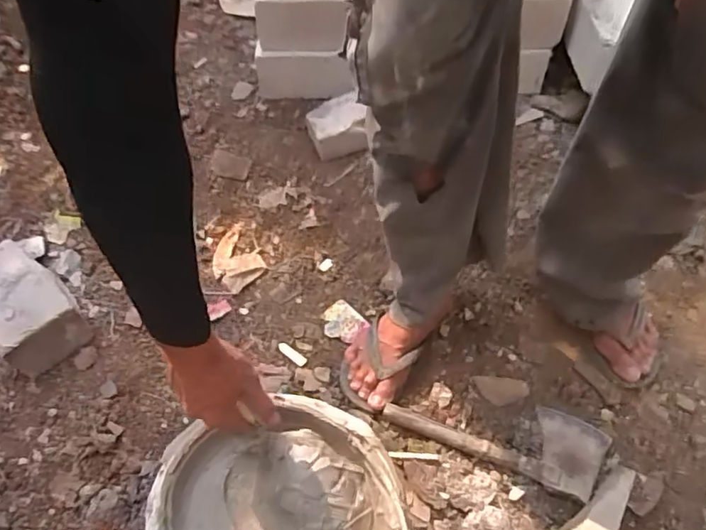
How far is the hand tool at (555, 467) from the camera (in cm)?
83.6
